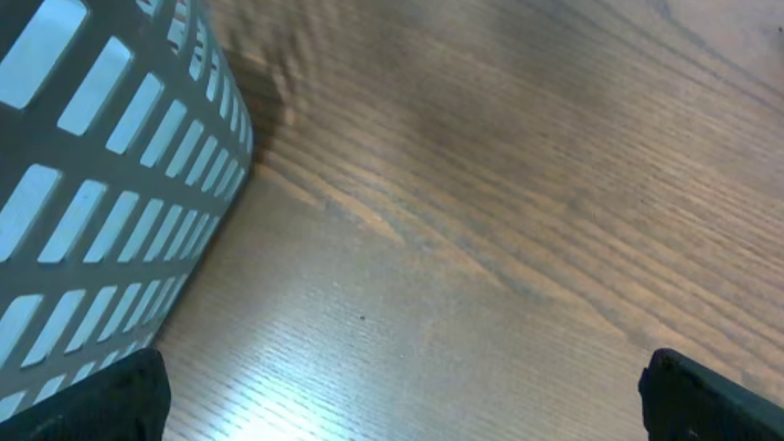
Input: For the grey basket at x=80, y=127, what's the left/right correction for the gripper?
Output: Left by 3.2 inches
Input: If I'm looking through this camera, how far away is the grey basket?
Output: 4.9 inches
